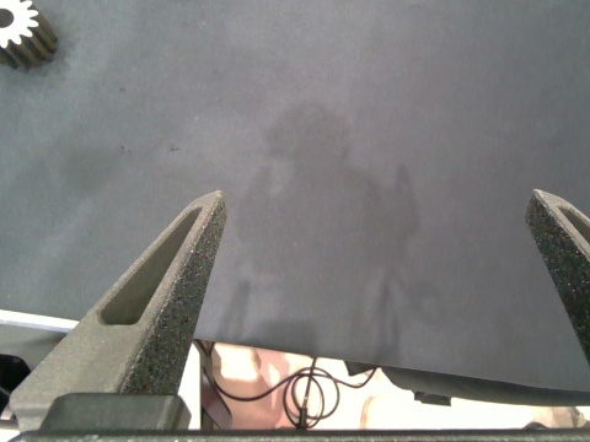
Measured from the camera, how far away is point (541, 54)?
0.34 m

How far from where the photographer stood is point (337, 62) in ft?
1.05

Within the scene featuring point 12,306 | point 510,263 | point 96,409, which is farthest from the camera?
point 510,263

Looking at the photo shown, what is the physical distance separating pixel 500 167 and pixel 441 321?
137 mm

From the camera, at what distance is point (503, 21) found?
1.125 feet

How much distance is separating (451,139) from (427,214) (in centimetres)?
6.9

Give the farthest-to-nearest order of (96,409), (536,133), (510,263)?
(536,133), (510,263), (96,409)

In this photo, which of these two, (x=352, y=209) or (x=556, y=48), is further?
(x=556, y=48)

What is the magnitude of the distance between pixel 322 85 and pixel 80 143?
0.18 metres

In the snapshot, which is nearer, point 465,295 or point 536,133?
point 465,295

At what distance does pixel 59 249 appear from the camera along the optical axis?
276 mm

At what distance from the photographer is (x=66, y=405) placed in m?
0.07

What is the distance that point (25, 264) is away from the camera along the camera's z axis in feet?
0.90

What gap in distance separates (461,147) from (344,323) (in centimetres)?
17.1

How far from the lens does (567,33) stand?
34.6 cm

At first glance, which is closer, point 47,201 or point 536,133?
point 47,201

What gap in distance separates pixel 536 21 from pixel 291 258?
316 mm

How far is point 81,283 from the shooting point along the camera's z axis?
27.3 cm

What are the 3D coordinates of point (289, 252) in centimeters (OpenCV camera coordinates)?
(-0.3, 2.2, 28.7)

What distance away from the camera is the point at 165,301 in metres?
0.09

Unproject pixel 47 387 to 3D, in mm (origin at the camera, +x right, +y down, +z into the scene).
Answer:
(-41, 28, 71)

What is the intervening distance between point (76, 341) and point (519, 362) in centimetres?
30.4

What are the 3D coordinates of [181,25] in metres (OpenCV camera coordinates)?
(-0.085, -0.150, 0.315)
